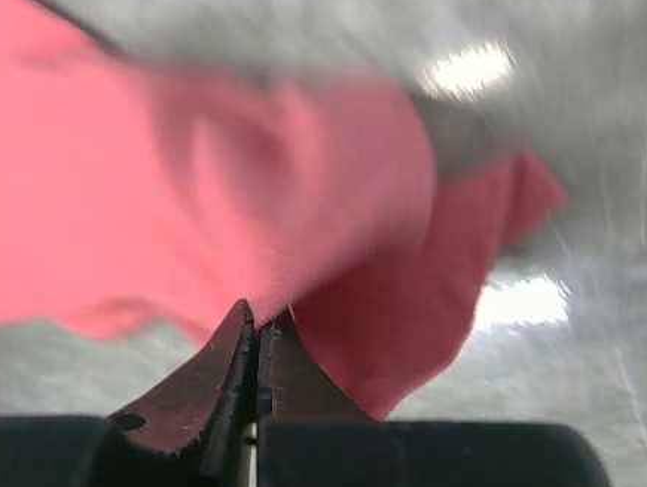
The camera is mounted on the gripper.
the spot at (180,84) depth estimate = 27.0 centimetres
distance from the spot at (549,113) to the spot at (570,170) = 2.1 centimetres
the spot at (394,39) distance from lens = 22.7 centimetres
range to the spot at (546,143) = 20.8 centimetres
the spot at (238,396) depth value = 8.5 centimetres
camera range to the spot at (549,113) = 20.5 centimetres
